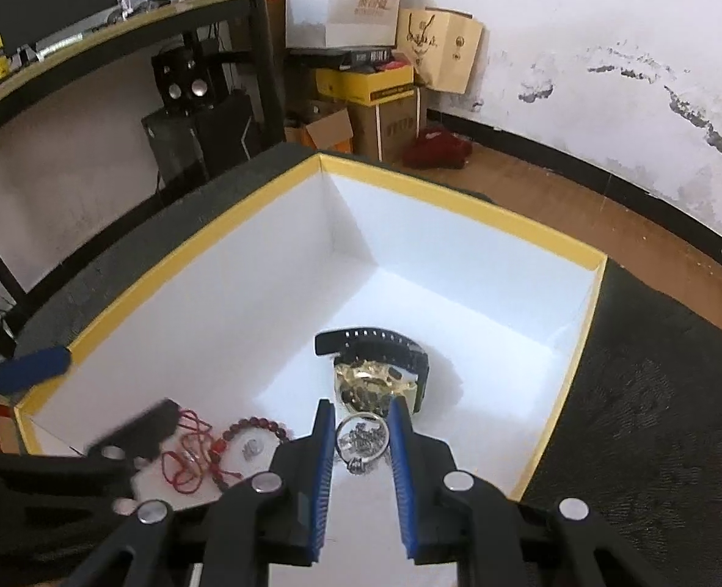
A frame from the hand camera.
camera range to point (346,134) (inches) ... 46.6
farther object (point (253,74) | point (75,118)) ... point (253,74)
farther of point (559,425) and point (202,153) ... point (202,153)
